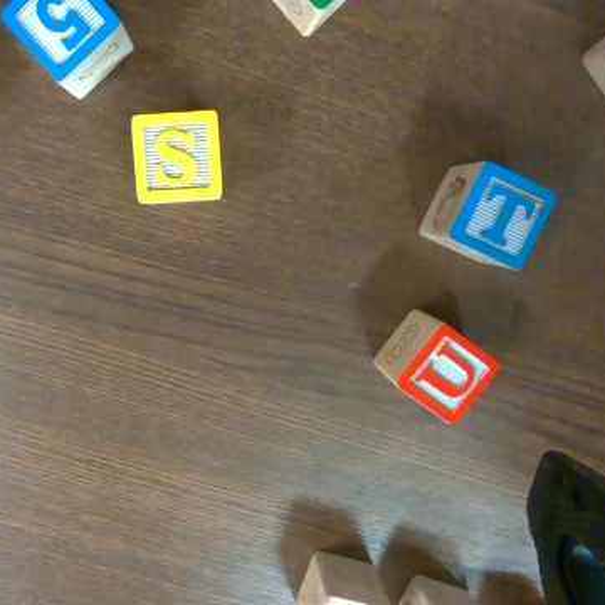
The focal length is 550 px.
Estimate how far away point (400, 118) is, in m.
0.219
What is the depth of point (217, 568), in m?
0.253
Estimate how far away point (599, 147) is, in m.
0.222
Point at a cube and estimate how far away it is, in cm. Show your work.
Location: (489, 210)
Edges: (439, 189), (536, 238)
Size in the image = sqrt((536 - 439)^2 + (238 - 189)^2) = 109 px
Physical size: about 4.0 cm
Depth = focal length * physical size / size in the image = 550 * 4.0 / 109 = 20.2 cm
